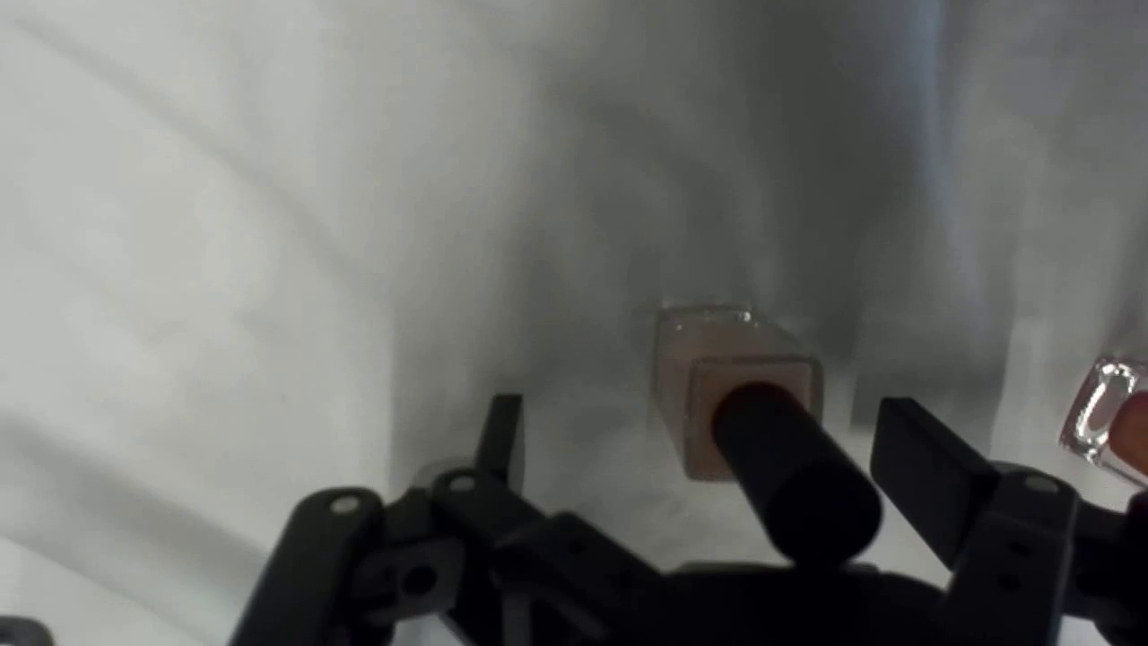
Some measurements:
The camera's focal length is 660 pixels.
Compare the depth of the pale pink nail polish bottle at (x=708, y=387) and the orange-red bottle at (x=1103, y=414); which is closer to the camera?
Pretty sure it's the pale pink nail polish bottle.

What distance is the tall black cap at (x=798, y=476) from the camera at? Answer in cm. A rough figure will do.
9 cm, roughly.

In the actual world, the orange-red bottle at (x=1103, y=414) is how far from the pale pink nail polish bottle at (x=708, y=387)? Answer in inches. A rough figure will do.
Estimated: 5 in.

